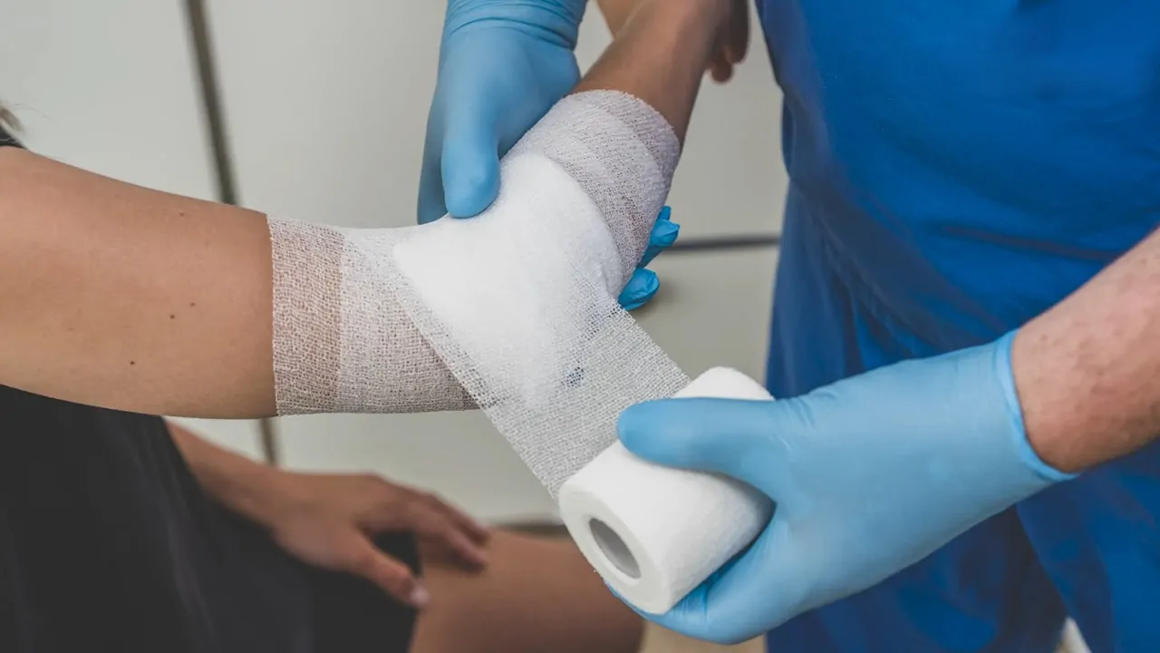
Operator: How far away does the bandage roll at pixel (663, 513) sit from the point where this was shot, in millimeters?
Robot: 575mm
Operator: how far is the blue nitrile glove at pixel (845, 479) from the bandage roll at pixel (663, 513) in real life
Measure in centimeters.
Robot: 9.5cm
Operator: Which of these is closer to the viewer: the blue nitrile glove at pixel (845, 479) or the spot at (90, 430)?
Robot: the blue nitrile glove at pixel (845, 479)
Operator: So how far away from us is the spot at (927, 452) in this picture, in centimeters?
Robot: 60.7cm
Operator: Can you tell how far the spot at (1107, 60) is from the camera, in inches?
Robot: 24.6in
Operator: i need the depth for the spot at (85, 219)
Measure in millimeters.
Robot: 576mm
